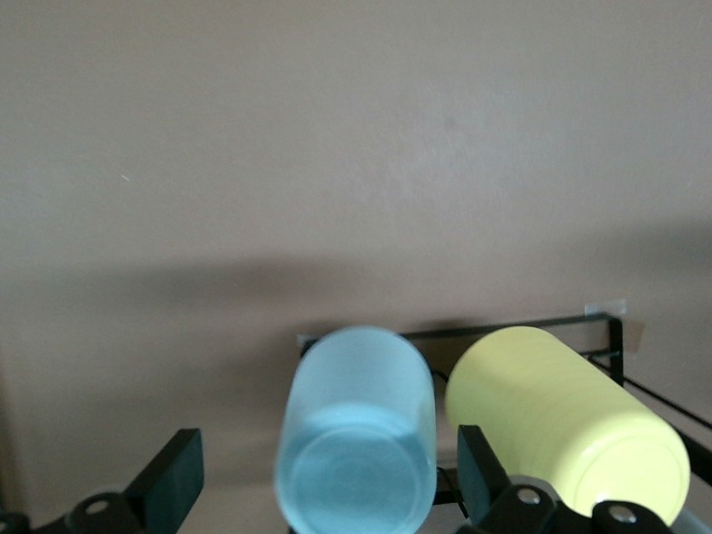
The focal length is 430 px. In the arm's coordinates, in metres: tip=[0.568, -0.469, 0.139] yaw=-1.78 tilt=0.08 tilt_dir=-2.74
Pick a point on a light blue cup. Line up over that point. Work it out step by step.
Light blue cup: at (358, 428)
Going straight down, the gripper lands at: (332, 434)
Offset right in the picture: about 0.010 m
Offset up in the picture: about 0.007 m
Picture right, in the arm's axes = (cos(yaw), sin(yaw)) = (cos(-1.78), sin(-1.78)) = (-0.208, -0.978)
Picture up, in the arm's axes = (-sin(yaw), cos(yaw)) = (0.978, -0.208)
Move = offset right * picture right + offset up * picture up = 0.010 * (-0.208, -0.978) + 0.007 * (0.978, -0.208) = (0.005, -0.011) m
Goal = tip + move = (0.568, -0.469) + (0.005, -0.011) = (0.573, -0.480) m
Length of the move = sqrt(0.005^2 + (-0.011)^2) = 0.012 m
Lined up to begin with (within 0.02 m)? 0.012 < 0.02, so yes
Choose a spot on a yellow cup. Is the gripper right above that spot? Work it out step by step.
Yellow cup: at (562, 412)
Going straight down, the gripper lands at: (332, 434)
Offset right in the picture: about 0.087 m
Offset up in the picture: about 0.007 m
Picture right, in the arm's axes = (cos(yaw), sin(yaw)) = (cos(-1.78), sin(-1.78)) = (-0.208, -0.978)
Picture up, in the arm's axes = (-sin(yaw), cos(yaw)) = (0.978, -0.208)
Move = offset right * picture right + offset up * picture up = 0.087 * (-0.208, -0.978) + 0.007 * (0.978, -0.208) = (-0.011, -0.087) m
Goal = tip + move = (0.568, -0.469) + (-0.011, -0.087) = (0.557, -0.556) m
Length of the move = sqrt((-0.011)^2 + (-0.087)^2) = 0.088 m
Lined up (within 0.02 m)? 0.088 >= 0.02, so no
